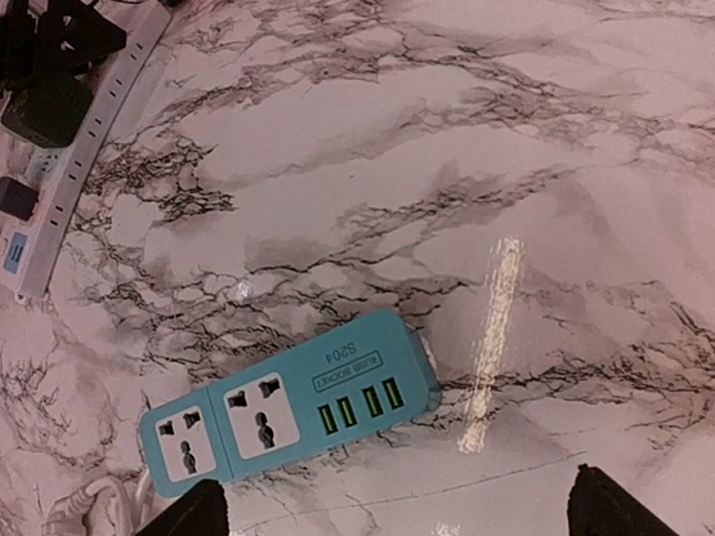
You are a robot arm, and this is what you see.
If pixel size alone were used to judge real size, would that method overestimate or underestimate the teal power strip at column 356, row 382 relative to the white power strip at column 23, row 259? Overestimate
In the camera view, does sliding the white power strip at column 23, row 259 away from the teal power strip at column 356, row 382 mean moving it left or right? Left
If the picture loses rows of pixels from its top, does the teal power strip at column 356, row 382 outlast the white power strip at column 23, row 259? Yes
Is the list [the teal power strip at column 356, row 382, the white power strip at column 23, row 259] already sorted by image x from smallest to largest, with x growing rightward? No
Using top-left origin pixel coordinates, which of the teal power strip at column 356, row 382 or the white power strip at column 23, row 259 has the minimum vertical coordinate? The white power strip
